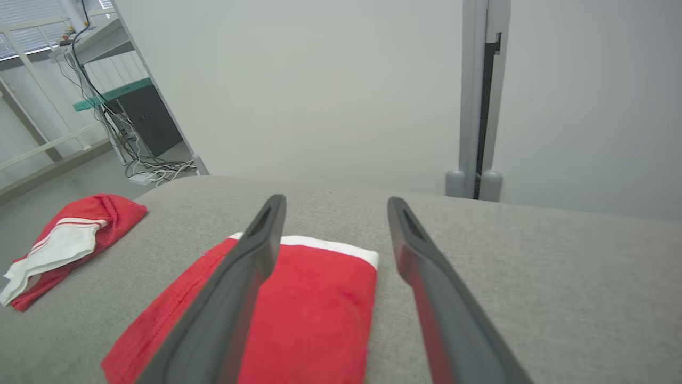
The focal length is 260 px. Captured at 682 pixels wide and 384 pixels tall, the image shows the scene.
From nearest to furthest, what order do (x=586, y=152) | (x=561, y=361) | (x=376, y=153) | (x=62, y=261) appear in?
(x=561, y=361), (x=62, y=261), (x=586, y=152), (x=376, y=153)

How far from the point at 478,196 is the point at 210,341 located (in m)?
0.631

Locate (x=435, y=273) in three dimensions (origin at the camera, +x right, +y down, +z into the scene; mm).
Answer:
(27, 24, 73)

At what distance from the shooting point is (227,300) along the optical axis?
0.212ft

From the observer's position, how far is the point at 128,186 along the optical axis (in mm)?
1616

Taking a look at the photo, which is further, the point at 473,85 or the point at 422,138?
the point at 422,138

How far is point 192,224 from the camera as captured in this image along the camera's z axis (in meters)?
0.382

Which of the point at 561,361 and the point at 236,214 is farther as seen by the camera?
the point at 236,214

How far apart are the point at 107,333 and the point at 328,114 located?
0.554 metres

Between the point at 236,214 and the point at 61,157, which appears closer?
the point at 236,214

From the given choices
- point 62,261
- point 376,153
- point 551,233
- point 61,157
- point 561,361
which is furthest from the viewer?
point 61,157

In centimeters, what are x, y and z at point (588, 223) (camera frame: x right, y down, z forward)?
(24.9, 3.5, 25.0)

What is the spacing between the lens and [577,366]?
151 mm

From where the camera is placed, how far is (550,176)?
1.626 ft

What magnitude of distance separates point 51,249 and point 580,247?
24.18 inches

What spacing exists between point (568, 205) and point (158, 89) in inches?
48.41

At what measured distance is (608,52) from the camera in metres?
0.360

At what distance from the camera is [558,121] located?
1.444ft

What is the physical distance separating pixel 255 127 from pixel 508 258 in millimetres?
742

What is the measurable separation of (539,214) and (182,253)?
42.0 centimetres

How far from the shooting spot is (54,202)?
5.526 ft

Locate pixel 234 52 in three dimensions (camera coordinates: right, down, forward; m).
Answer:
(-0.272, -0.355, 0.670)

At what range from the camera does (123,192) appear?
156.3 centimetres
